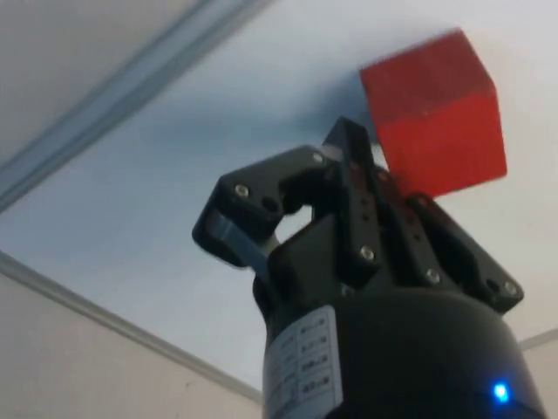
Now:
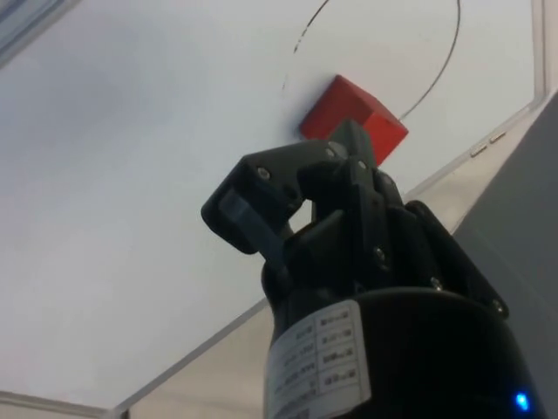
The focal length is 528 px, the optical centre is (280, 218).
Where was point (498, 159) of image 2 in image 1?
out of view
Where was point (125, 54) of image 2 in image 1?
out of view
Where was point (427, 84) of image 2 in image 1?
out of view
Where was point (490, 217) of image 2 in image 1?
out of view
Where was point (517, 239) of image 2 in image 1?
out of view
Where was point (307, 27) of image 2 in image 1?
out of view
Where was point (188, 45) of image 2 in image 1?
out of view
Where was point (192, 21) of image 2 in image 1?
out of view
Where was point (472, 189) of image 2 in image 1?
out of view
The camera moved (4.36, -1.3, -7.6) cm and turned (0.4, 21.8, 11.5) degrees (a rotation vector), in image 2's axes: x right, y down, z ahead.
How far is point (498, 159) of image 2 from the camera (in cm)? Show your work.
In image 1: out of view, so can't triangulate
Depth ≈ 59.9 cm
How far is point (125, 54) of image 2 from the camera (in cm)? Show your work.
In image 1: out of view, so can't triangulate
Depth ≈ 30.7 cm
